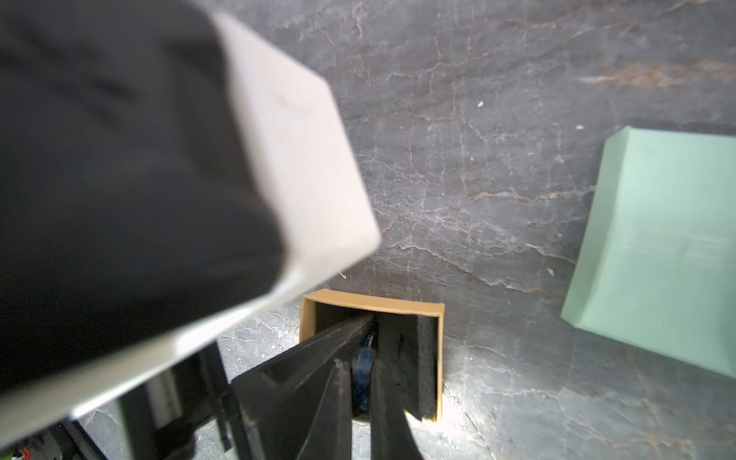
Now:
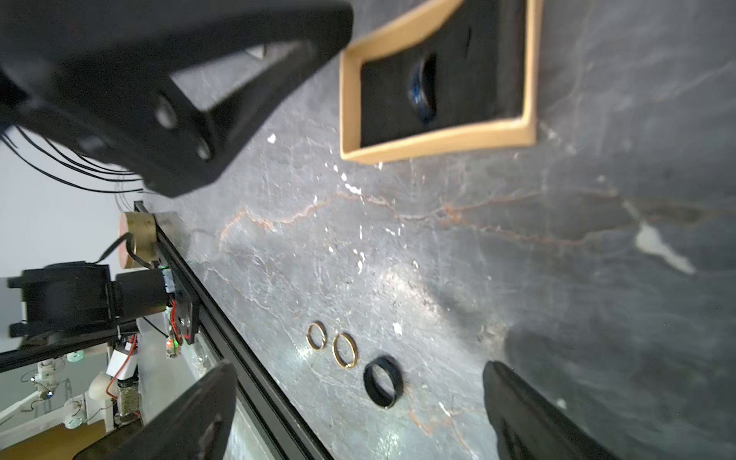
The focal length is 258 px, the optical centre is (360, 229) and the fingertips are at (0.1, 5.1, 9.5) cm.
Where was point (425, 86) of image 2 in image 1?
[370, 359]
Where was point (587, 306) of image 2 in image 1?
out of view
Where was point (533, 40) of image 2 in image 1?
[440, 370]
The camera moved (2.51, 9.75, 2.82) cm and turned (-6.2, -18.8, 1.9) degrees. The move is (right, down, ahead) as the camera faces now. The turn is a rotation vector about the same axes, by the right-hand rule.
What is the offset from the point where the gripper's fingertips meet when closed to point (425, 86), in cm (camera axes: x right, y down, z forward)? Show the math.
In image 1: (370, 359)
Lens distortion: small, but non-square pixels can throw off triangulation
Depth by eye ≈ 9.7 cm
Right of the camera ≈ 2.5 cm
Down from the camera ≈ -5.0 cm
From the fingertips = (right, down, depth) − fingertips = (2.5, -5.0, 9.7) − (0.1, 5.1, 9.5) = (2.4, -10.1, 0.2) cm
Would the fingertips close on that exact spot? no
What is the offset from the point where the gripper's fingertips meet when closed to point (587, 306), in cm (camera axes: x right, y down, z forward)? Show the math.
In image 1: out of view, so can't triangulate
Depth by eye ≈ 8.8 cm
Right of the camera = (x − centre x) × depth / focal length = (587 − 360) × 8.8 / 258 = 7.7 cm
Down from the camera = (y − centre y) × depth / focal length = (306 − 229) × 8.8 / 258 = 2.6 cm
From the fingertips = (right, down, depth) − fingertips = (7.7, 2.6, 8.8) − (0.1, 5.1, 9.5) = (7.6, -2.5, -0.7) cm
Would the fingertips close on that exact spot? no
